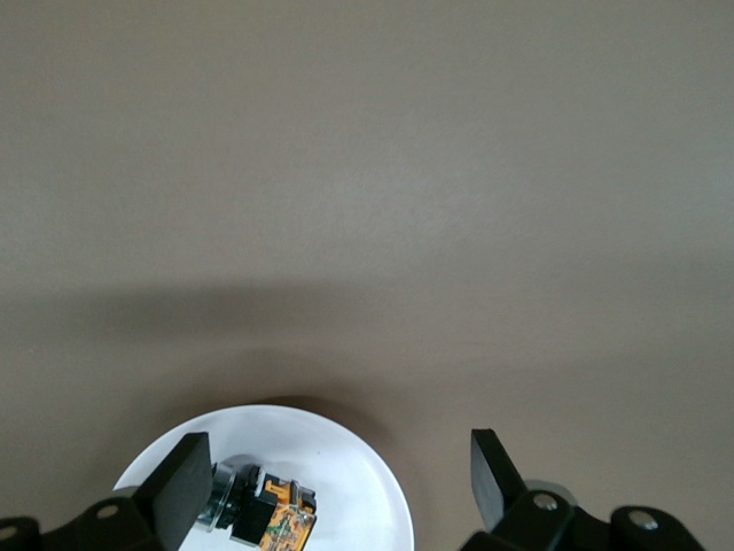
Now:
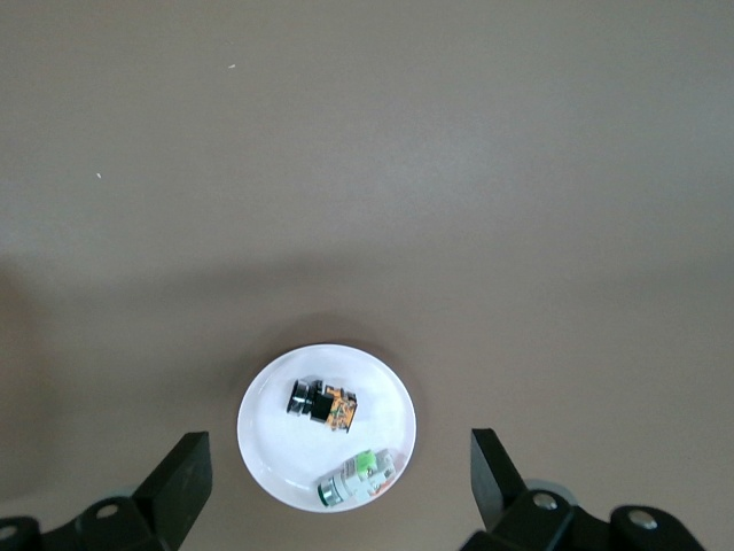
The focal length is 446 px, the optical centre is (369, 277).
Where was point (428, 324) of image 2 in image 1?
[447, 382]
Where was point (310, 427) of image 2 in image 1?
[230, 548]
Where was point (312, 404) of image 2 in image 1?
[236, 512]
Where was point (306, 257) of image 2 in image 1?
[256, 252]
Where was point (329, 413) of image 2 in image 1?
[265, 532]
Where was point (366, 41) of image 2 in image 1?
out of view
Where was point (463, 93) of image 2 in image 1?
[535, 20]
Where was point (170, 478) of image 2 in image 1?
on the gripper
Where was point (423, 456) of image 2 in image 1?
out of view
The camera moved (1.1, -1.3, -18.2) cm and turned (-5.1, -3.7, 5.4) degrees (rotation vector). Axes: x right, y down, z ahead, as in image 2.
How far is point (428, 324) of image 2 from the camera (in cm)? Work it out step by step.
Same point in image 1: (447, 382)
Lens distortion: small
With the camera's turn undone = (447, 382) rotated by (5.1, 3.7, -5.4) degrees = (483, 333)
Shift in x = 483 - 428 = 55 px
Pixels from centre = 483 - 369 = 114 px
Depth = (focal length · move right - pixels from centre · move ahead) / shift = (446 · 1.1 - 114 · (-18.2)) / 55 = (490.6 - (-2074.8)) / 55 = 2565.4 / 55 = 46.6 cm
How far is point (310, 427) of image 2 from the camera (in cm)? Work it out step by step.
Same point in image 1: (230, 548)
Lens distortion: small
With the camera's turn undone = (230, 548) rotated by (5.1, 3.7, -5.4) degrees = (289, 502)
Shift in y = 502 - 427 = 75 px
Pixels from centre = 502 - 277 = 225 px
Depth = (focal length · move down - pixels from centre · move ahead) / shift = (446 · (-1.3) - 225 · (-18.2)) / 75 = (-579.8 - (-4095)) / 75 = 3515.2 / 75 = 46.9 cm
